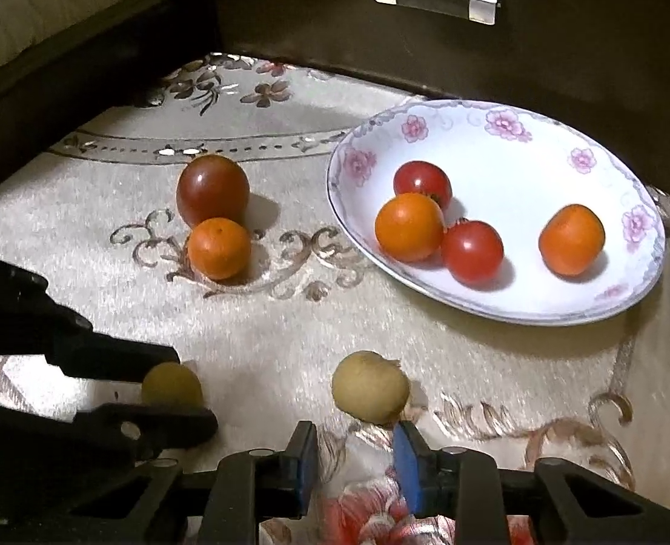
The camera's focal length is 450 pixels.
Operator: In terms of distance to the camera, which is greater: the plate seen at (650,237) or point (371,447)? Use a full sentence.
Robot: For the plate seen at (650,237) versus point (371,447), the deeper object is the plate seen at (650,237).
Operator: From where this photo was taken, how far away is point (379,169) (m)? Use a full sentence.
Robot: In camera coordinates, point (379,169) has a depth of 0.250 m.
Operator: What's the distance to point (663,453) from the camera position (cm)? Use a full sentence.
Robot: From the lens, point (663,453) is about 14.1 cm away.
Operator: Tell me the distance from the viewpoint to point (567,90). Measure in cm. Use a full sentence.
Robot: Seen from the camera, point (567,90) lies at a depth of 25.9 cm.
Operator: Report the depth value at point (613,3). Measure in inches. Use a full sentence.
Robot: Point (613,3) appears at a camera distance of 7.9 in.
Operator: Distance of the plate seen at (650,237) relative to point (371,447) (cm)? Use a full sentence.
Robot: The plate seen at (650,237) lies at a distance from point (371,447) of about 17.2 cm.
